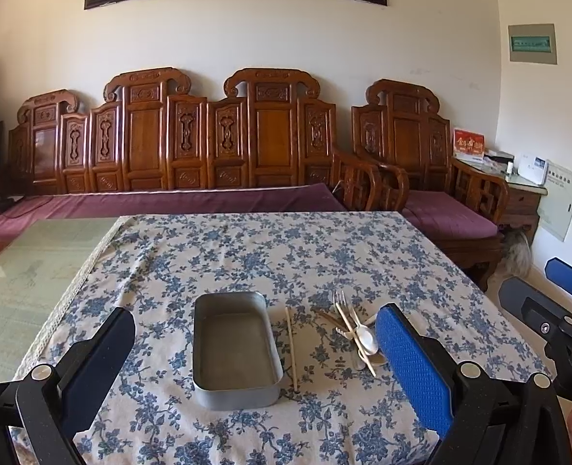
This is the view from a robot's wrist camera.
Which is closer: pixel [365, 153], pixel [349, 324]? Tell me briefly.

Of pixel [365, 153] and pixel [349, 324], the camera is closer to pixel [349, 324].

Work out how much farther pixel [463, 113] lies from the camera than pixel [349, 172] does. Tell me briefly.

In this image, pixel [463, 113] is behind pixel [349, 172] by roughly 0.32 m.

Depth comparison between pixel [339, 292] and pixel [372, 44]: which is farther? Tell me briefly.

Looking at pixel [339, 292] and pixel [372, 44], the one further back is pixel [372, 44].

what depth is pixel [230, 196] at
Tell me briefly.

The range from the camera to pixel [230, 196] is 1.41 m.

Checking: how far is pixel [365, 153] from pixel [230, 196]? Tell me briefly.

A straight line from pixel [365, 153] to pixel [230, 196] would be 0.76 m long.

